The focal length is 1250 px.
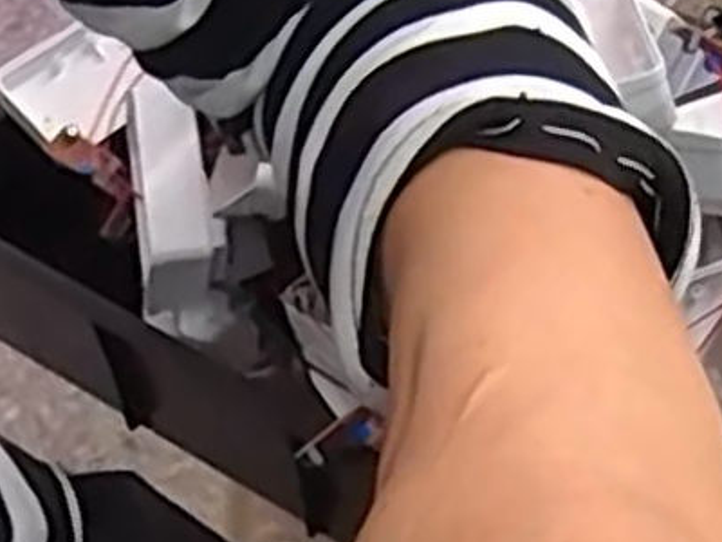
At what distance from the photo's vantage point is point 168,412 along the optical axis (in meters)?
0.630

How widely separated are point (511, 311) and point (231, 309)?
1.379 ft

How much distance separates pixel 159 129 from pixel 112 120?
9.8cm

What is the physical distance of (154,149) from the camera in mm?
553

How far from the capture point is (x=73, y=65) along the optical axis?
26.05 inches

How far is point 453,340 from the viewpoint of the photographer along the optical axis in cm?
17.1

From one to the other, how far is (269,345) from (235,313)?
2.8 cm

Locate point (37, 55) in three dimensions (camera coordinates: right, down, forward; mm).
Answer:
(-159, -109, 661)

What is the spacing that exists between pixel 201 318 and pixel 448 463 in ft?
1.451

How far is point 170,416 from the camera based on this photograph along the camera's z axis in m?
0.632

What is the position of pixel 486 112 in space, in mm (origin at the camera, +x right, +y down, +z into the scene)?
(21, -27, 214)

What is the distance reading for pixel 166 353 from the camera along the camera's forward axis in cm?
56.1

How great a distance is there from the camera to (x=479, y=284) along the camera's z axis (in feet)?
0.591

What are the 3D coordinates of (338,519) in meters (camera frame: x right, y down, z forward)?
(-0.008, 0.110, 0.583)

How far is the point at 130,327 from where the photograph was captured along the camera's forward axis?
0.562 metres

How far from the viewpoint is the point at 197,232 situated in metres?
0.539
